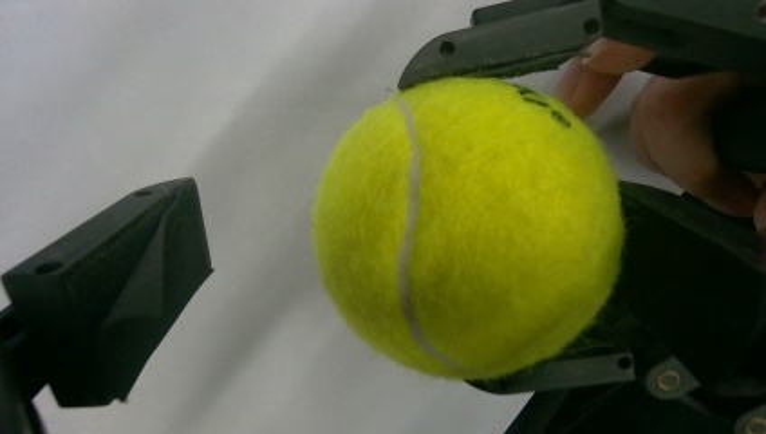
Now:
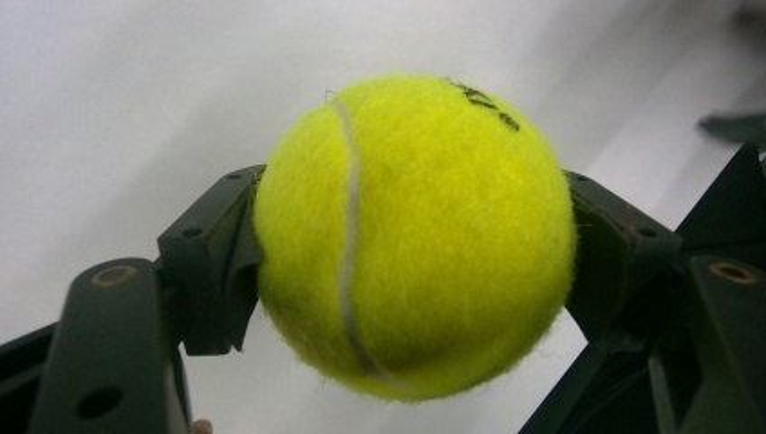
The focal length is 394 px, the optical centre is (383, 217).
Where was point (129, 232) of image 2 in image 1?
hidden
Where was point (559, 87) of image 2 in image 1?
hidden
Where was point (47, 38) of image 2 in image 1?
out of view
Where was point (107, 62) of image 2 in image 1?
[35, 109]
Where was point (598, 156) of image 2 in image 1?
hidden
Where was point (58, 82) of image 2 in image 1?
out of view
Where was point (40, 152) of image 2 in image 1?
out of view
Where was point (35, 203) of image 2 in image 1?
out of view
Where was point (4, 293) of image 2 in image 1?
out of view
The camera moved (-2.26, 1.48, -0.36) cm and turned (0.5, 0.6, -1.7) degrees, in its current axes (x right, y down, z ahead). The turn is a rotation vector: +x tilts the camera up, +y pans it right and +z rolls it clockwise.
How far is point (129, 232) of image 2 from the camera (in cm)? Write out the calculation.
Same point in image 1: hidden, so can't triangulate
Depth by eye: about 14.5 cm
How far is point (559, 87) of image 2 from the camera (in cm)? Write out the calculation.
Same point in image 1: hidden, so can't triangulate
Depth by eye: about 17.9 cm
